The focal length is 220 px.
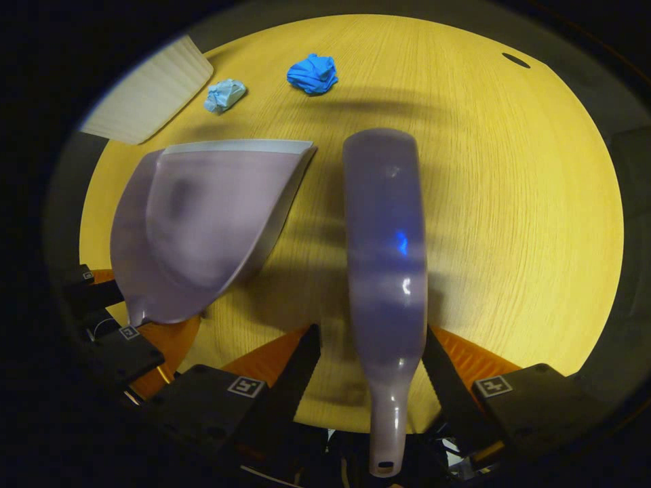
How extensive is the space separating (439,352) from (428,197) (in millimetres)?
102

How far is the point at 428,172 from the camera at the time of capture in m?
0.122

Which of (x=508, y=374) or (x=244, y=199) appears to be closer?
(x=508, y=374)

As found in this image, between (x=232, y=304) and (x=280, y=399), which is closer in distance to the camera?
(x=280, y=399)

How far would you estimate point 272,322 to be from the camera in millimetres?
147

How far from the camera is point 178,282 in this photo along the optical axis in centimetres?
16.2

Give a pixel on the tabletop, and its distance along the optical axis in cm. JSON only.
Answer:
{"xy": [513, 203], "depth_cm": 10.7}

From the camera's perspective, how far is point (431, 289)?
0.393 ft

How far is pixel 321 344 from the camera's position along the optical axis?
0.138 meters

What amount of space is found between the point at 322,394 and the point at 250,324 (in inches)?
3.32

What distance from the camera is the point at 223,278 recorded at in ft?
0.498

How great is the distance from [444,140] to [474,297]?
11.9 cm

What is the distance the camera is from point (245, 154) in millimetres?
155

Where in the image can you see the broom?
[383,257]

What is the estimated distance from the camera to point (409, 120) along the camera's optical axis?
0.126 metres

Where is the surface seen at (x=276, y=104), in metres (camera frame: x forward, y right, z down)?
(0.150, -0.046, -0.134)

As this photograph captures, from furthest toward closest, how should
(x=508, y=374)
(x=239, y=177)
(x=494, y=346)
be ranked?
(x=239, y=177) → (x=494, y=346) → (x=508, y=374)

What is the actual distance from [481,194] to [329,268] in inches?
4.38

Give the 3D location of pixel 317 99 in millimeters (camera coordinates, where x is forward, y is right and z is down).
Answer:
(142, -12, -129)
